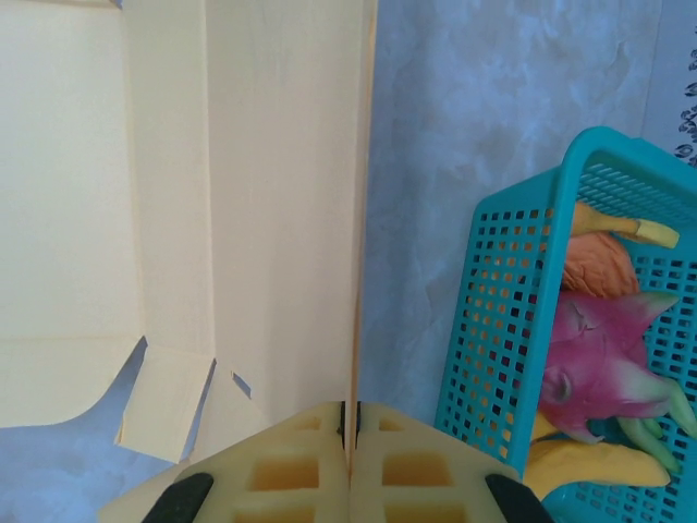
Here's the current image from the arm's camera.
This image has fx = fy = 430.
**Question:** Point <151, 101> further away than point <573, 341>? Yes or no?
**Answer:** No

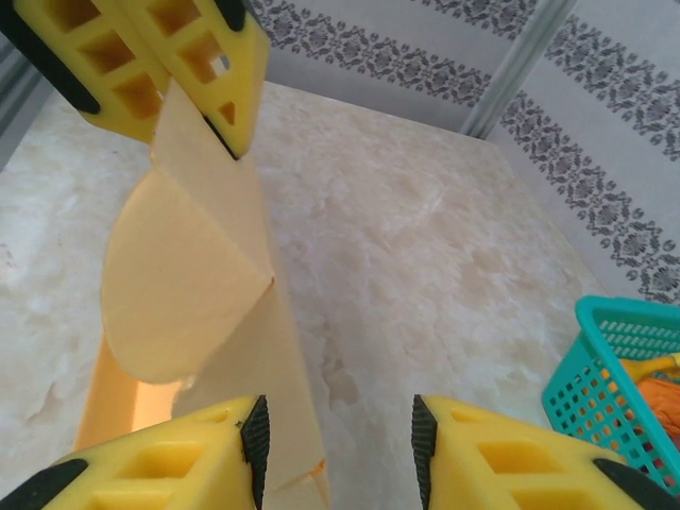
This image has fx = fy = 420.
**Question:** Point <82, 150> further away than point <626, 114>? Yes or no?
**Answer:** No

